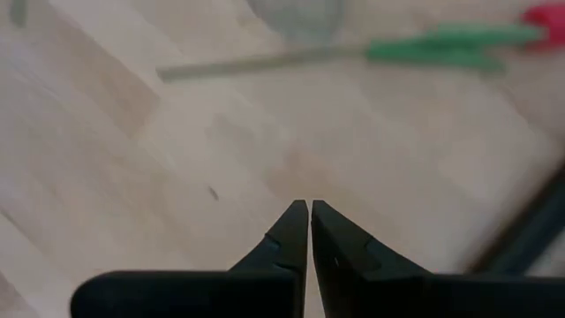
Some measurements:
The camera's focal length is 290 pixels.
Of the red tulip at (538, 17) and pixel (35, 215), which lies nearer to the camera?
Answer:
the red tulip at (538, 17)
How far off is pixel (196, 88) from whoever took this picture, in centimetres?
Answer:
25.6 centimetres
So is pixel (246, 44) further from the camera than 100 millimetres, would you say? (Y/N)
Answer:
Y
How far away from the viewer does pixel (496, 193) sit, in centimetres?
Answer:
21.7 centimetres
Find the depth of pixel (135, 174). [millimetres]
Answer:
262 millimetres
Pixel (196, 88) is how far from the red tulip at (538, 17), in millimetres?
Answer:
272 millimetres
